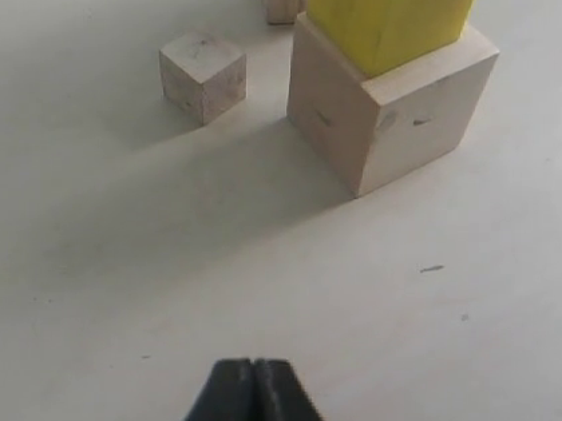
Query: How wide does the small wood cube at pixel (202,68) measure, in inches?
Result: I'd estimate 2.3 in.
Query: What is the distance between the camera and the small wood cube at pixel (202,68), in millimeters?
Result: It's about 403 mm away.
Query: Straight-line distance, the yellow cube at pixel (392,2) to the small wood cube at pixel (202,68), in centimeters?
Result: They're about 13.7 cm apart.
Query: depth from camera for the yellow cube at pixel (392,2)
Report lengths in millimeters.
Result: Approximately 303 mm.
